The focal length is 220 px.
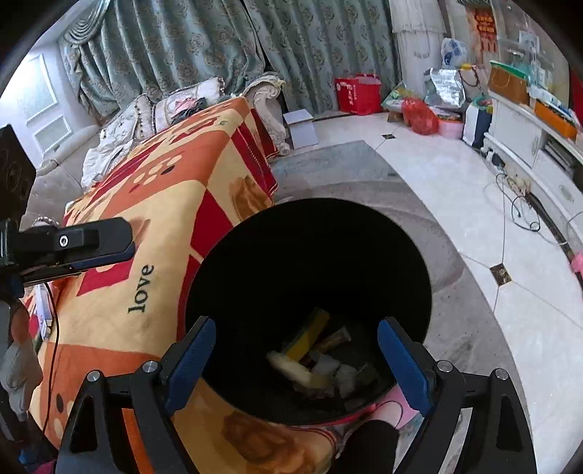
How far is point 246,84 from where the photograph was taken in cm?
128.7

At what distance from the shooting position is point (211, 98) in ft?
3.87

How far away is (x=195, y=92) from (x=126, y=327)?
67.80 inches

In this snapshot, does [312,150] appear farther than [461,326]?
Yes

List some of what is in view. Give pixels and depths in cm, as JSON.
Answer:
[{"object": "floor", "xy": [455, 175], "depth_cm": 89.0}, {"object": "round black bin", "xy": [309, 233], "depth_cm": 24.6}]

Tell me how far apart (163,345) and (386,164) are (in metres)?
1.21

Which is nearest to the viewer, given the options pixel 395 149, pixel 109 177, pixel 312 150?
pixel 109 177

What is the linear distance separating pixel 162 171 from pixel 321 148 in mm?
1114

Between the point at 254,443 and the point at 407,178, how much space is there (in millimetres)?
1128

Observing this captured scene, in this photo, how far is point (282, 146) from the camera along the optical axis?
1269 millimetres

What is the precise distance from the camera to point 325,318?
33.6 cm

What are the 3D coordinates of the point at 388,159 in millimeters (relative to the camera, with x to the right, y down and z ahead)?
(523, -546, 1067)

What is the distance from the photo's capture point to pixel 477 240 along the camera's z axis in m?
0.65

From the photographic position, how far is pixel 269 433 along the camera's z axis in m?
0.26

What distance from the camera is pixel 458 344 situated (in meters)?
0.48

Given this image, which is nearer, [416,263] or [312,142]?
[416,263]

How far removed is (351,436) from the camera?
0.35 m

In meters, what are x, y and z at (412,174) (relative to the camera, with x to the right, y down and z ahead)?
(0.591, -0.422, 0.951)
